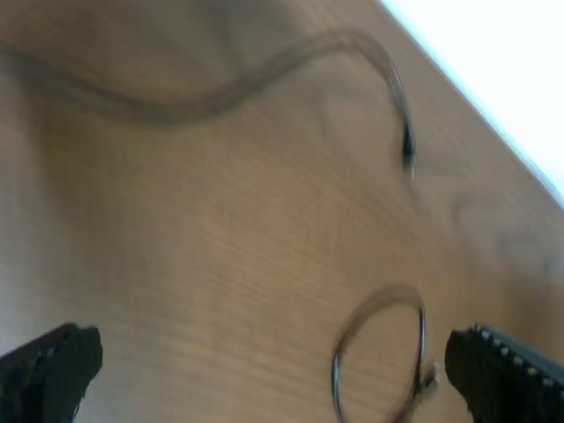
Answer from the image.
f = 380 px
1. Going by depth from the camera, is the spot at (x=517, y=232) the nearer one relative to the spot at (x=319, y=381)? Answer in JSON.
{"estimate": false}
2. In this image, which is closer: the spot at (x=202, y=27) or the spot at (x=65, y=377)? Answer in JSON.
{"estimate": "spot at (x=65, y=377)"}
3. How far is it from the spot at (x=517, y=232) over to the spot at (x=281, y=255) in centimeters? Answer in JSON.
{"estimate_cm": 35.4}
